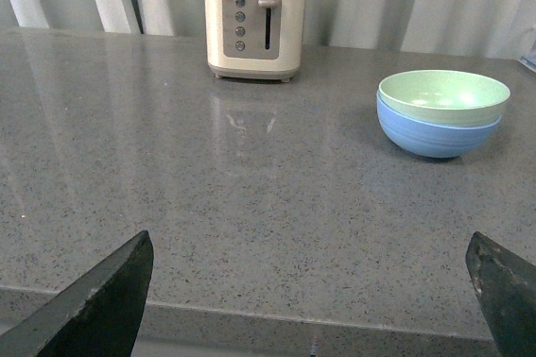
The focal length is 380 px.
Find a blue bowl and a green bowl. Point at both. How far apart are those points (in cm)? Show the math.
Blue bowl: at (419, 137), depth ≈ 39.3 cm
Green bowl: at (451, 98), depth ≈ 46.0 cm
Gap across the image ≈ 8.5 cm
Depth gap = 46.0 − 39.3 = 6.7 cm
Distance = √(gap across the image² + depth gap²) = √(8.5² + 6.7²) = 10.8 cm
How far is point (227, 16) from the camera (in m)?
0.534
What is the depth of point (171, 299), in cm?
25.7
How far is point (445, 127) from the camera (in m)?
0.374
